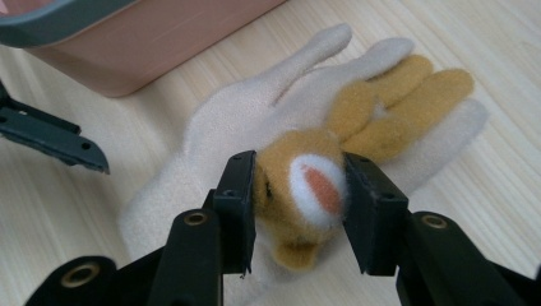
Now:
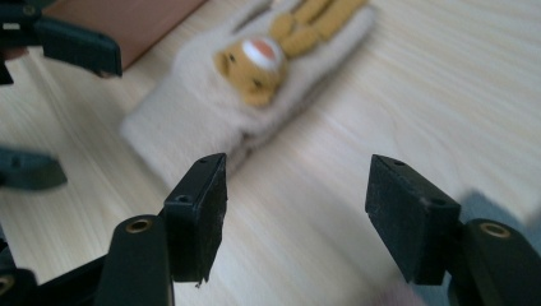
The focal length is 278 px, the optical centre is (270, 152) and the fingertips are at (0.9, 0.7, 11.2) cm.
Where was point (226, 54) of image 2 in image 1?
[261, 174]
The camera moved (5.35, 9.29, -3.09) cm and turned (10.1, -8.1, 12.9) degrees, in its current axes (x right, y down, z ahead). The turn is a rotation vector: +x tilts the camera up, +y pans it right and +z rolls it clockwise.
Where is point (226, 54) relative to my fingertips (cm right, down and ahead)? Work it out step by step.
Match in image 1: (261, 174)
Lens distortion: small
Corrected for the turn = (261, 174) rotated by (-10.1, 8.1, -12.9) degrees = (312, 222)
Disparity in y = 222 - 54 = 168 px
Pixels from centre = 222 - 152 = 70 px
Depth = (focal length * move down - pixels from centre * move ahead) / disparity = (278 * 9.29 - 70 * (-3.09)) / 168 = (2582.62 - (-216.3)) / 168 = 2798.92 / 168 = 16.7 cm
Right of the camera = (x - centre x) * depth / focal length = (226 - 270) * 16.7 / 278 = -2.6 cm
Down from the camera = (y - centre y) * depth / focal length = (54 - 152) * 16.7 / 278 = -5.9 cm
Offset = (right, down, depth) - fingertips = (-2.6, -5.9, 16.7) - (0.9, 0.7, 11.2) = (-3.5, -6.6, 5.5) cm
Would closing now pinch that exact spot? no
